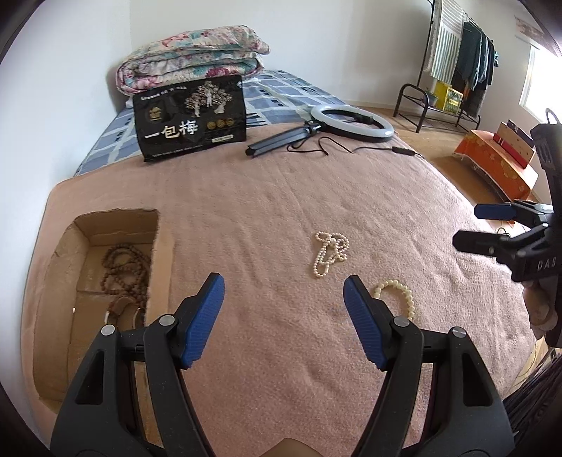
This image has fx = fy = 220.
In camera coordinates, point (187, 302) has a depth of 9 cm.
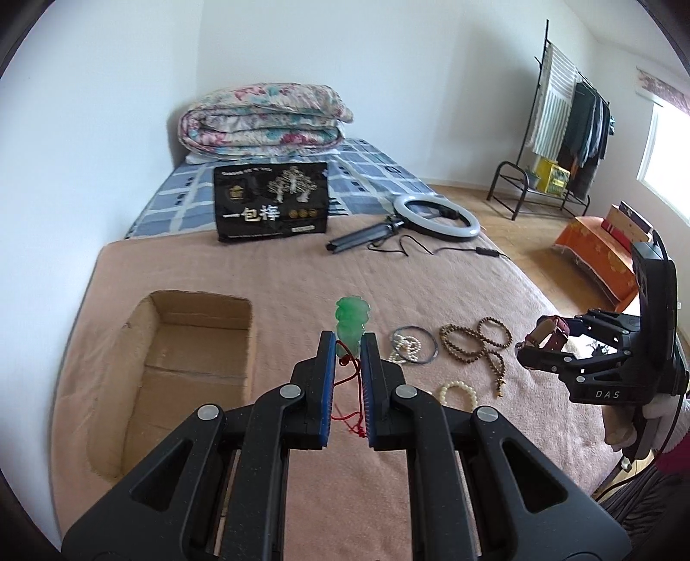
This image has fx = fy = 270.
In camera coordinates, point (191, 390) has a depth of 26 cm.
